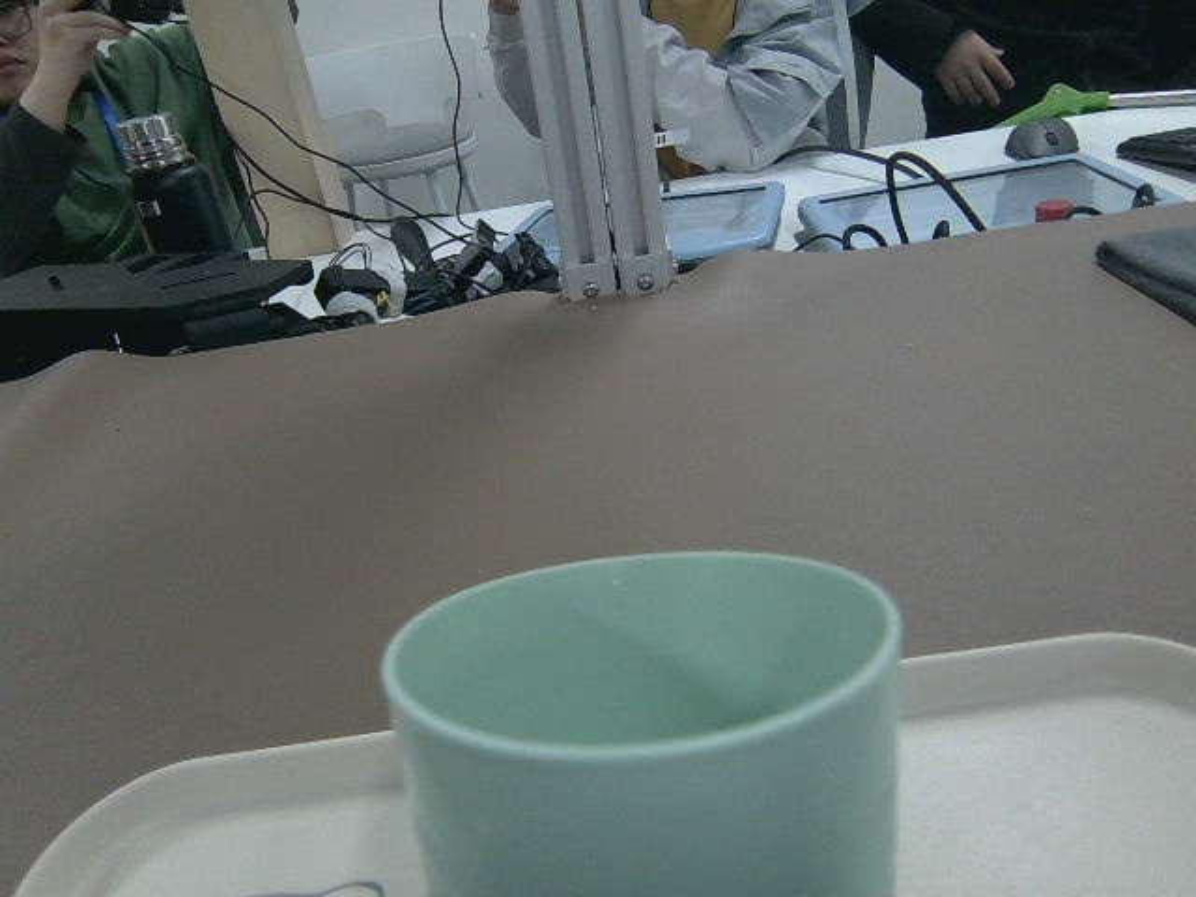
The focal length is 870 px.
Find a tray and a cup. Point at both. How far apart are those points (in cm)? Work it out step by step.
Tray: pixel (1049, 752), depth ≈ 21.4 cm
Cup: pixel (645, 724), depth ≈ 20.1 cm
Gap in the image plane ≈ 10.1 cm
Depth gap = 21.4 − 20.1 = 1.3 cm
Total distance = √(gap in the image plane² + depth gap²) = √(10.1² + 1.3²) = 10.2 cm
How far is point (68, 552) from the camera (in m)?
0.373
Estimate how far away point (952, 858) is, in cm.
19.4
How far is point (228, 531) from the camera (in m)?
0.368
